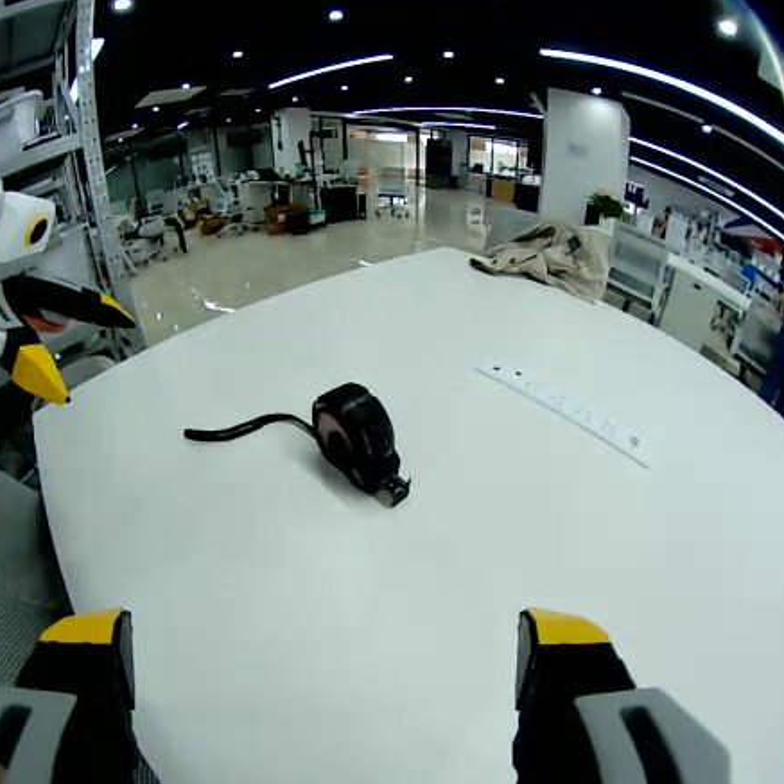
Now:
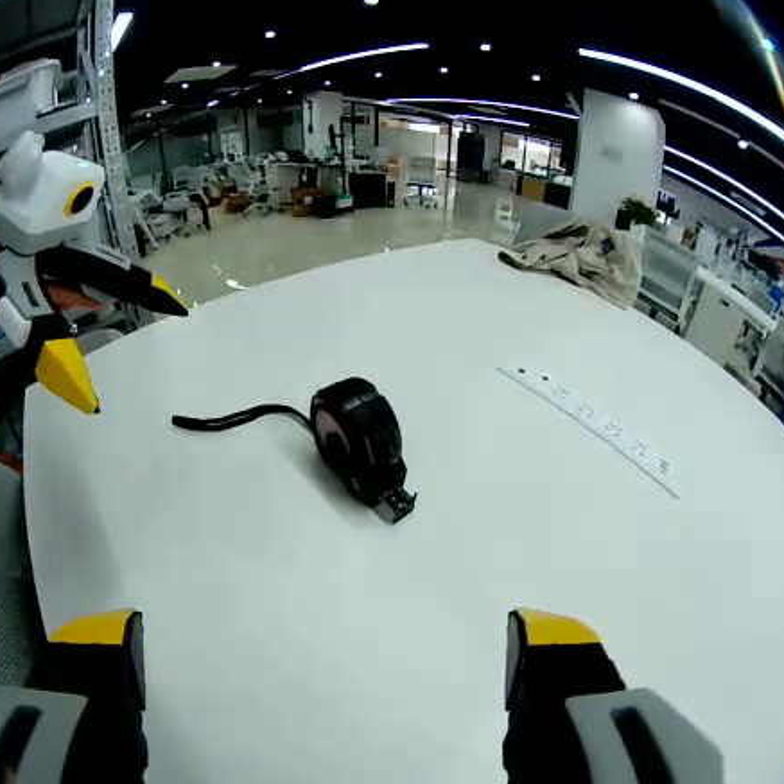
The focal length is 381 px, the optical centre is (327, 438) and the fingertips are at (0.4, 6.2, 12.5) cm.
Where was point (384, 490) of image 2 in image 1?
[382, 478]
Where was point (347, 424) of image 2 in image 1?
[346, 423]
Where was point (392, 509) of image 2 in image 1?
[390, 493]
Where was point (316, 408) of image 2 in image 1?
[318, 411]
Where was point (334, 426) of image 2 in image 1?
[335, 425]
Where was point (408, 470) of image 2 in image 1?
[401, 461]
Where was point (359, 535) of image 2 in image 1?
[361, 527]
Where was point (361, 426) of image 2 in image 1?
[359, 423]
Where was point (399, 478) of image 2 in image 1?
[394, 466]
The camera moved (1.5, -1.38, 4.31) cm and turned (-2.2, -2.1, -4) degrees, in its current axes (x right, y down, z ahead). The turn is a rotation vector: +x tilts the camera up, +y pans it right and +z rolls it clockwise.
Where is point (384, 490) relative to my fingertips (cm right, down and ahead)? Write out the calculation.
Match in image 1: (382, 478)
Lens distortion: small
With the camera's turn undone = (382, 478) rotated by (2.2, 2.1, 4) degrees = (394, 468)
Parallax in y = 468 - 490 = -22 px
Pixels from centre = 468 - 438 = 30 px
Depth = (focal length * move down - pixels from centre * move ahead) / parallax = (381 * (-1.38) - 30 * 4.31) / (-22) = (-525.78 - 129.3) / (-22) = -655.08 / (-22) = 29.8 cm
Right of the camera = (x - centre x) * depth / focal length = (384 - 327) * 29.8 / 381 = 4.5 cm
Down from the camera = (y - centre y) * depth / focal length = (490 - 438) * 29.8 / 381 = 4.1 cm
Offset = (right, down, depth) - fingertips = (4.5, 4.1, 29.8) - (0.4, 6.2, 12.5) = (4.1, -2.1, 17.3) cm
Between the fingers? no
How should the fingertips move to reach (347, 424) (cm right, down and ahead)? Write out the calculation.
Match in image 1: (346, 423)
Lens distortion: small
With the camera's turn undone = (346, 423) rotated by (2.2, 2.1, 4) degrees = (362, 410)
Parallax in x = 362 - 347 = 15 px
Pixels from centre = 362 - 327 = 35 px
Depth = (focal length * move right - pixels from centre * move ahead) / parallax = (381 * 1.5 - 35 * 4.31) / 15 = (571.5 - 150.85) / 15 = 420.65 / 15 = 28.0 cm
Right of the camera = (x - centre x) * depth / focal length = (347 - 327) * 28.0 / 381 = 1.5 cm
Down from the camera = (y - centre y) * depth / focal length = (424 - 438) * 28.0 / 381 = -1.0 cm
Offset = (right, down, depth) - fingertips = (1.5, -1.0, 28.0) - (0.4, 6.2, 12.5) = (1.1, -7.2, 15.5) cm
Between the fingers? no
